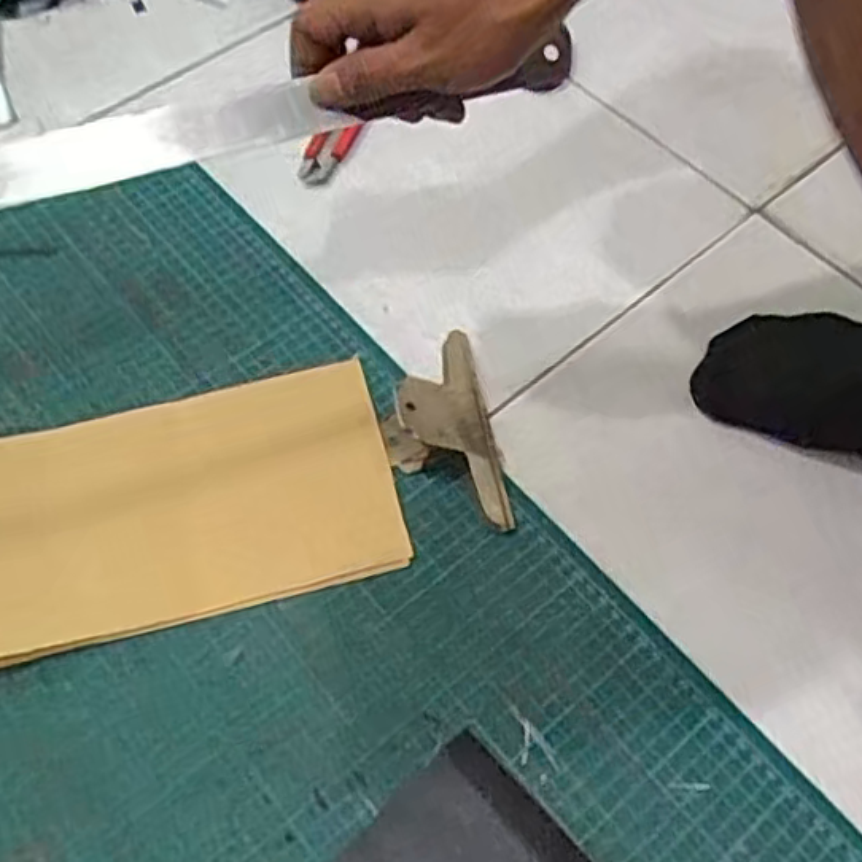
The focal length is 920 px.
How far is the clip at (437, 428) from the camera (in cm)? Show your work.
Opposite edges: (452, 330), (507, 532)
Physical size ≈ 12.6 cm
Size in the image = sqrt((507 - 452)^2 + (532 - 330)^2) = 209 px
Depth = focal length * physical size / size in the image = 920 * 12.6 / 209 = 55.5 cm
